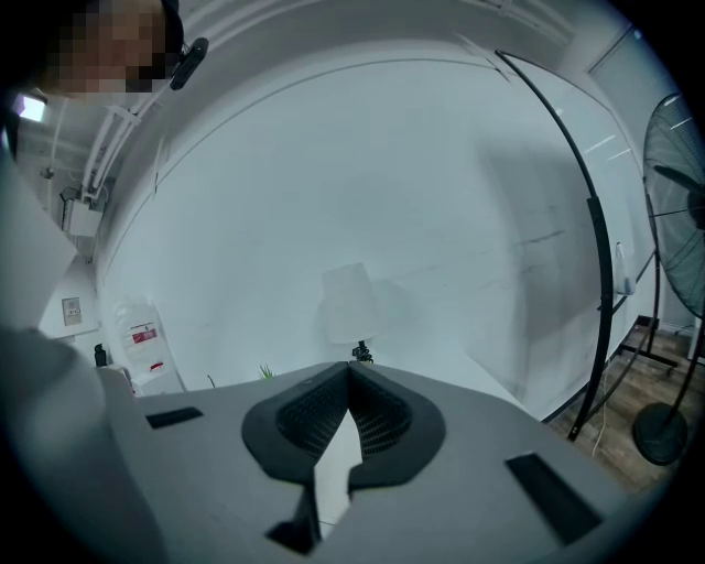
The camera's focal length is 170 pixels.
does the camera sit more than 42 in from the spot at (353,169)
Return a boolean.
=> false
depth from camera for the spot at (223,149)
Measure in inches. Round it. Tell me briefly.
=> The spot at (223,149) sits 24 in from the camera.
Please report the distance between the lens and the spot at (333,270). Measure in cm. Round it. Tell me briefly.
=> From the viewpoint of this photo, the spot at (333,270) is 41 cm away.
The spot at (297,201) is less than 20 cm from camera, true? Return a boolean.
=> false
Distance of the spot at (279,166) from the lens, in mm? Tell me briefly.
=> In this image, the depth of the spot at (279,166) is roughly 566 mm.
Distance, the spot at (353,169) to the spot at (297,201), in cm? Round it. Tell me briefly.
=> Straight-line distance, the spot at (353,169) to the spot at (297,201): 23 cm.
